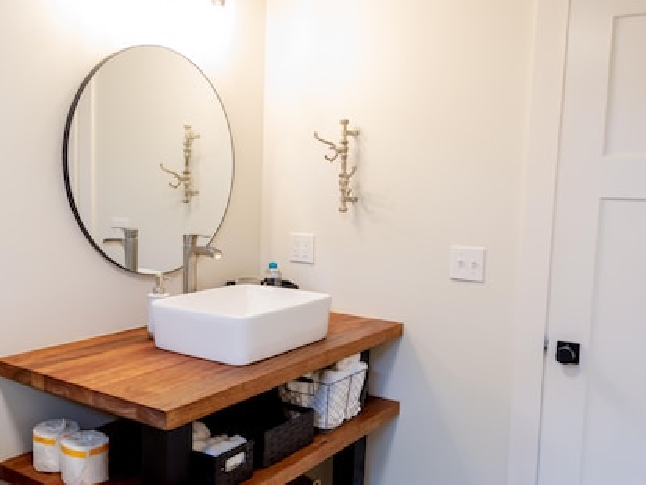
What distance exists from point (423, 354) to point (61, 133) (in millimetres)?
1403

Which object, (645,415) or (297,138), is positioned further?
(297,138)

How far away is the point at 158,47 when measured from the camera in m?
2.07

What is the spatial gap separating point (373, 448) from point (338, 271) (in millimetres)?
681

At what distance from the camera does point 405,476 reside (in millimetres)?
2305

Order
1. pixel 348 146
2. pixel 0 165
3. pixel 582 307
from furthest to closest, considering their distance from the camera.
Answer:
1. pixel 348 146
2. pixel 582 307
3. pixel 0 165

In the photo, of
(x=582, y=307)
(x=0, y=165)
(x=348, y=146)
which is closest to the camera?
(x=0, y=165)

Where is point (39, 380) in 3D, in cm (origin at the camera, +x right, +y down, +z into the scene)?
(-72, 35, 153)

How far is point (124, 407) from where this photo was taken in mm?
1368

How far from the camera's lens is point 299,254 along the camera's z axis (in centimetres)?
251

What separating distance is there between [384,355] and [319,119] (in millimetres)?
927

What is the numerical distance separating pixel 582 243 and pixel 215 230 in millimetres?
1260

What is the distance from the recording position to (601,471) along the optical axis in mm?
1968

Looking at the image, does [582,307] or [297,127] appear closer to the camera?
[582,307]

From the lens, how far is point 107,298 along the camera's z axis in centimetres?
196

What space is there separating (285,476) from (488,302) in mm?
889

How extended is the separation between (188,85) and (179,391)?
1186 millimetres

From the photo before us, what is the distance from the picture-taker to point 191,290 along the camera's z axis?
218cm

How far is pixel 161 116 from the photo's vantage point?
6.87ft

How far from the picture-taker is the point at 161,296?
199 centimetres

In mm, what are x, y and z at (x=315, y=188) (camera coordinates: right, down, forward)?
(-33, -209, 2449)

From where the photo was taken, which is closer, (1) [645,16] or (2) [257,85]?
(1) [645,16]

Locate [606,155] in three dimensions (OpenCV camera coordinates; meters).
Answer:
(0.83, -0.25, 1.92)
